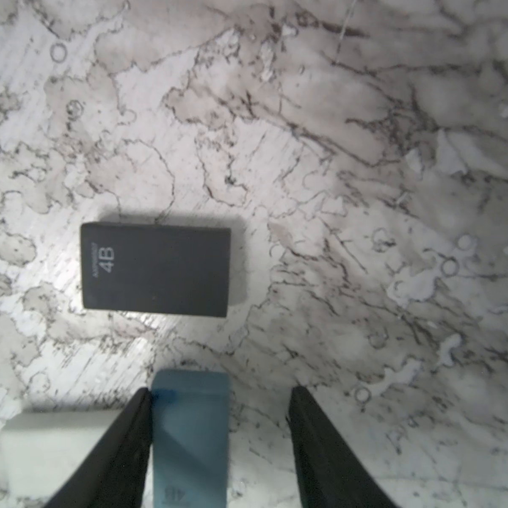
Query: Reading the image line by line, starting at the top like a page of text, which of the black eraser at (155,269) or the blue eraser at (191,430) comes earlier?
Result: The black eraser.
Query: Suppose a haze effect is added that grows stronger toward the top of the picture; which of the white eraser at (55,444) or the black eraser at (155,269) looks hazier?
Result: The black eraser.
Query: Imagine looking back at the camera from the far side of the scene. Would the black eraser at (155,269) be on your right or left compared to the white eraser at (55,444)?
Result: Left.
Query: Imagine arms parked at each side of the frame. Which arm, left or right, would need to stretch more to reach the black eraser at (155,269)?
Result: Right.
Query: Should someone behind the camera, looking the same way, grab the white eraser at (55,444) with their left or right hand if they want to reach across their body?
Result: Right.
